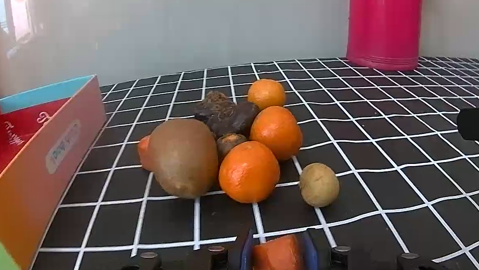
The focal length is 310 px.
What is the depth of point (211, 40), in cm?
50.8
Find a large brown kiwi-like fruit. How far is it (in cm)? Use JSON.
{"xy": [185, 158], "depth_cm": 18.9}
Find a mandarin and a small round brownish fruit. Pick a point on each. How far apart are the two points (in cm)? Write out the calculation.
Mandarin: at (249, 171), depth ≈ 19.0 cm
Small round brownish fruit: at (319, 185), depth ≈ 18.9 cm
Offset across the image ≈ 4.4 cm
Depth offset = 19.0 - 18.9 = 0.1 cm
Straight-line distance = √(offset across the image² + depth offset²) = √(4.4² + 0.1²) = 4.4 cm
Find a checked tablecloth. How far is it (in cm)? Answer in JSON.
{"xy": [423, 207], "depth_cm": 19.7}
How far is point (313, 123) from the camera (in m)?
0.306
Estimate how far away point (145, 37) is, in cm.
47.5
